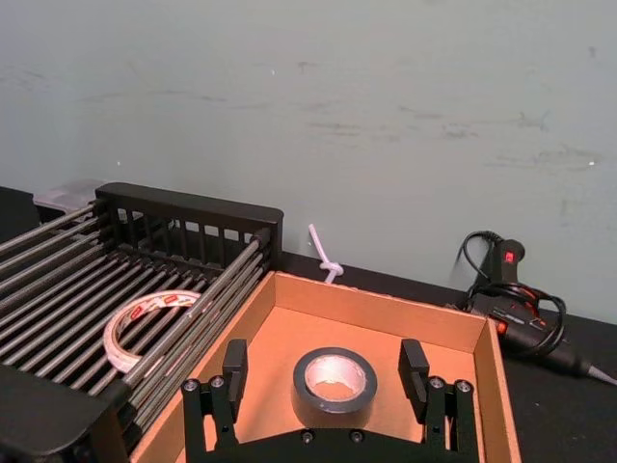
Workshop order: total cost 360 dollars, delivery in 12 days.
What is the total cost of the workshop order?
The total cost is 360 dollars.
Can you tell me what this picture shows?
A black gripper reaches over an open cardboard box holding a roll of tape, with a rack of metal bars on the left and a corded black tool on the right.
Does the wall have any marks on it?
Yes, it has faint dark scuffs and smudges.
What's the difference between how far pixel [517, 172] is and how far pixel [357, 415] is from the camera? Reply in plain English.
Around 10.9 cm, I think.
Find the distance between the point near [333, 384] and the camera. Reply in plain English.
29.4 cm, roughly.
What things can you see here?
Tape rolls, cardboard box, metal-barred rack, corded tool, gripper
